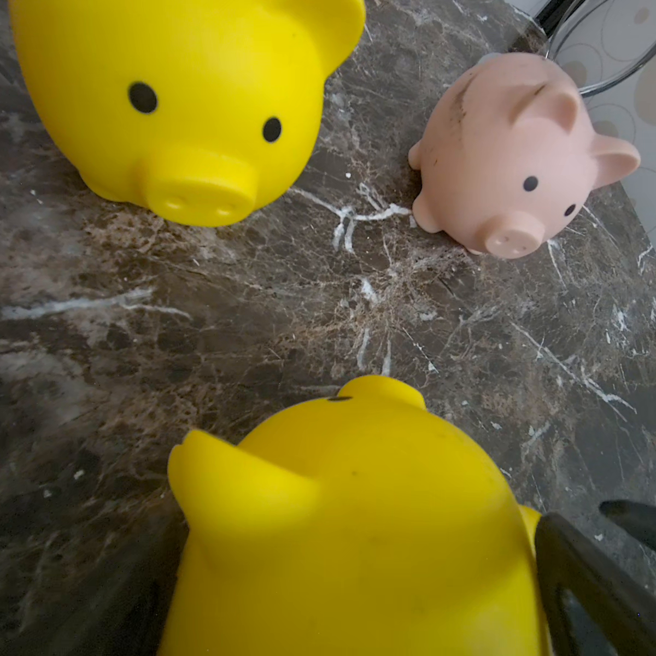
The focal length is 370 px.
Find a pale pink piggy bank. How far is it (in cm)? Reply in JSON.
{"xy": [509, 158], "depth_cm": 19.8}
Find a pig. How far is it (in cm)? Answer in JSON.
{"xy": [178, 92], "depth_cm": 10.2}
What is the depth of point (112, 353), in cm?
14.2
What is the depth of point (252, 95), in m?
0.111
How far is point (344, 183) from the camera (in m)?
0.237
